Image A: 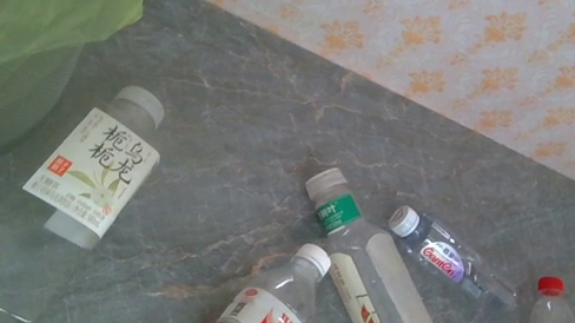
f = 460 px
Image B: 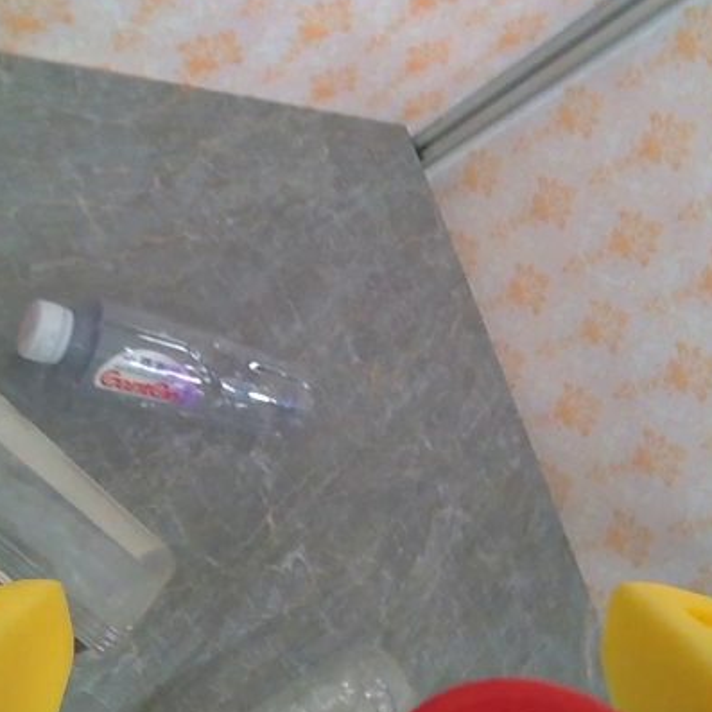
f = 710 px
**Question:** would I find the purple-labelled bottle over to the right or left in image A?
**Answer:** right

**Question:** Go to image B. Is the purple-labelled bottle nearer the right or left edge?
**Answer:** left

